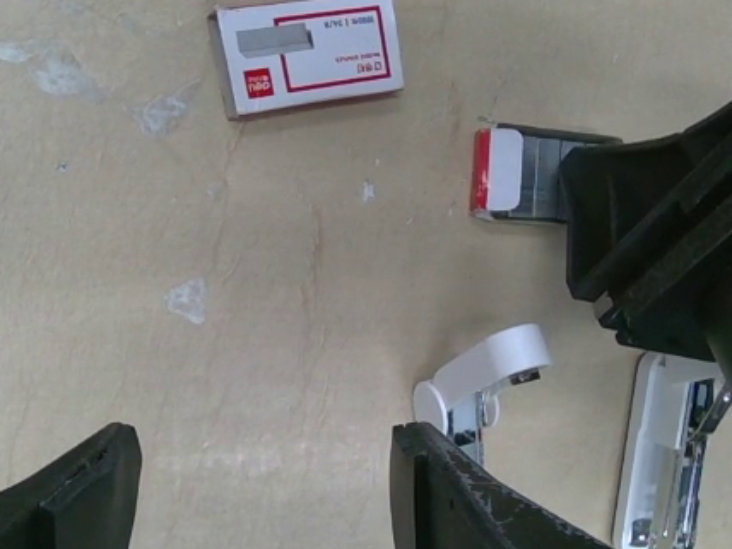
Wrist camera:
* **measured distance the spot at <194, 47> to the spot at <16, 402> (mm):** 145
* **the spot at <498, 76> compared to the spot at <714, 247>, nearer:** spot at <714, 247>
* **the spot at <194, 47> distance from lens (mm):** 272
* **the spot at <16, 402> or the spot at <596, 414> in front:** spot at <16, 402>
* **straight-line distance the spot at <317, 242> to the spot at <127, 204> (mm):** 76
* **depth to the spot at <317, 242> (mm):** 297
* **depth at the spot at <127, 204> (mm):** 265
